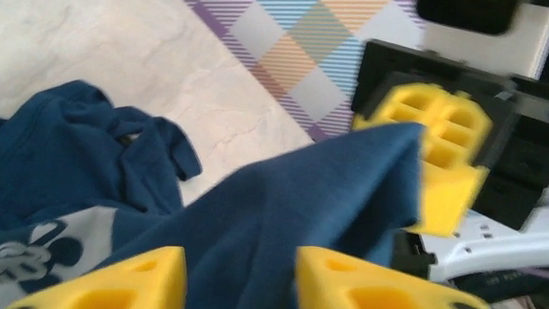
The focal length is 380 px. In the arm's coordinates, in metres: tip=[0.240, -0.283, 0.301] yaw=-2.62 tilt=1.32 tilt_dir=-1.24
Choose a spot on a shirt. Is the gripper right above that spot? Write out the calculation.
Shirt: pixel (291, 209)
Where the gripper would land: below the image
Error right in the image ≈ 0.011 m
Error up in the image ≈ 0.015 m
Image right, in the arm's axes = (cos(yaw), sin(yaw)) = (cos(-2.62), sin(-2.62)) = (-0.867, -0.498)
Image up, in the arm's axes = (-sin(yaw), cos(yaw)) = (0.498, -0.867)
Move = error right * image right + error up * image up = 0.011 * (-0.867, -0.498) + 0.015 * (0.498, -0.867) = (-0.002, -0.018) m
New position = tip + move = (0.240, -0.283) + (-0.002, -0.018) = (0.238, -0.301) m
Distance to move = sqrt((-0.002)^2 + (-0.018)^2) = 0.018 m
Lined up (within 0.02 m)? 0.018 < 0.02, so yes
